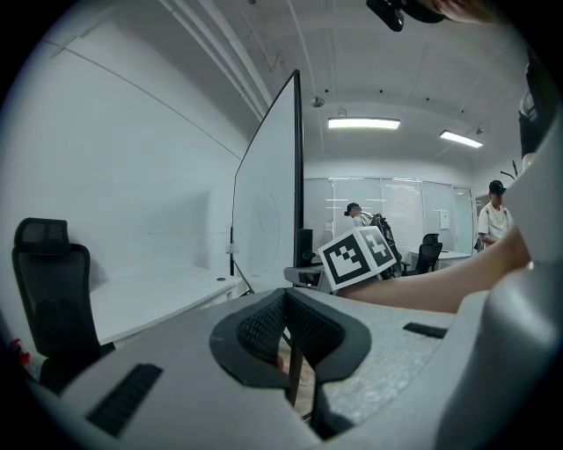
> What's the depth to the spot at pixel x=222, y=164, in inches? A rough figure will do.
59in
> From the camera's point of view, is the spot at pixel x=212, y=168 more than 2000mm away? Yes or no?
No
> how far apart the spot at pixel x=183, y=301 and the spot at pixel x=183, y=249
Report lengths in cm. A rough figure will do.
68cm
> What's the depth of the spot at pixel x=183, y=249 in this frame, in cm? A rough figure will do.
105cm
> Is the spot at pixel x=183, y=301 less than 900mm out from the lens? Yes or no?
Yes
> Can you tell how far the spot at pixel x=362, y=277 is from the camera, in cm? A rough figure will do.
14cm
